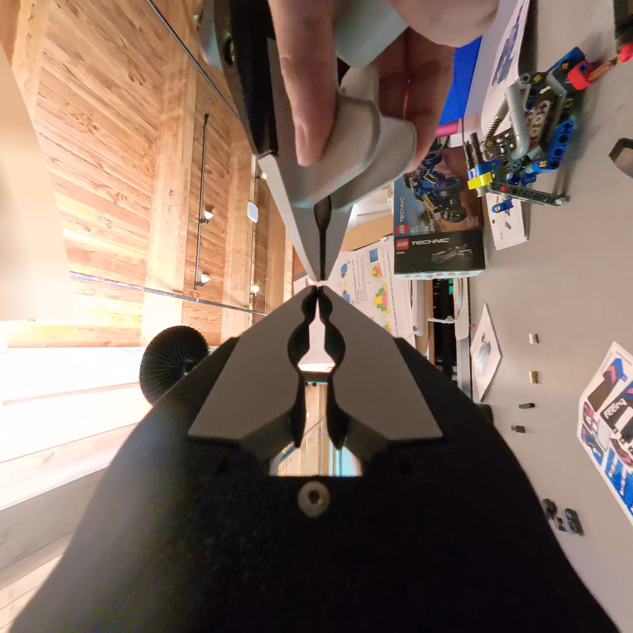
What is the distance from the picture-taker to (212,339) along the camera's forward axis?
3.732m

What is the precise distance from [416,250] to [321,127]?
394 millimetres

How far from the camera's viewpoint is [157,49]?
116.17 inches

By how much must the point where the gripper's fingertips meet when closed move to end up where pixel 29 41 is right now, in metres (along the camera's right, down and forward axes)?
(-1.847, -1.758, 1.559)

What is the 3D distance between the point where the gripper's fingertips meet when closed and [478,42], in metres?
0.589

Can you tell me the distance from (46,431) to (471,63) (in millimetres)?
2450

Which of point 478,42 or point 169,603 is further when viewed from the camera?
point 478,42

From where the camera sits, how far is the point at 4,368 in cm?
128.1

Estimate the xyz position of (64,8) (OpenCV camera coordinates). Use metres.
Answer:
(-2.057, -2.517, 2.167)

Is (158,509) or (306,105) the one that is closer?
(158,509)

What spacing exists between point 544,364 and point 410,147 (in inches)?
9.59

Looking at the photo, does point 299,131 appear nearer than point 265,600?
No

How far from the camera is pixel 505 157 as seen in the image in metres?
0.214

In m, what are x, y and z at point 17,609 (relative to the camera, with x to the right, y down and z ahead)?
(-2.115, 2.073, 1.877)

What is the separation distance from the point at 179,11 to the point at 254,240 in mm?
2804

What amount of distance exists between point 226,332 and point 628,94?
404.5 centimetres

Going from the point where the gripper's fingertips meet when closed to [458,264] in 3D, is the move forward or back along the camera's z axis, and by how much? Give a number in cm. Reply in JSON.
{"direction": "forward", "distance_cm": 27.6}

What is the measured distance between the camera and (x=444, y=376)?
0.269 ft

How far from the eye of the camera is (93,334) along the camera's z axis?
2339 mm

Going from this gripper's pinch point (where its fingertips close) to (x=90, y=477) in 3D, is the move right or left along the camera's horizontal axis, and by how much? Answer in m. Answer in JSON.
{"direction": "left", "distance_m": 1.937}

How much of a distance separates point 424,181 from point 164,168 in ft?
10.849

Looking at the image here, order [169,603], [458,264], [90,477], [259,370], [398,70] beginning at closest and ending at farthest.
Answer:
1. [169,603]
2. [259,370]
3. [398,70]
4. [458,264]
5. [90,477]

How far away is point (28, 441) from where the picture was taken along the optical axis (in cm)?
149.8

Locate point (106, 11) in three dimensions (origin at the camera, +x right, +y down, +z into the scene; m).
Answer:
(-1.951, -2.829, 2.465)

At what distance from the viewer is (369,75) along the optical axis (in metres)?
0.122

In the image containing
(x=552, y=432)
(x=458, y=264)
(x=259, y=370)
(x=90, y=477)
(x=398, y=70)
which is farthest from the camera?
(x=90, y=477)

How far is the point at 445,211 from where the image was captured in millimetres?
458
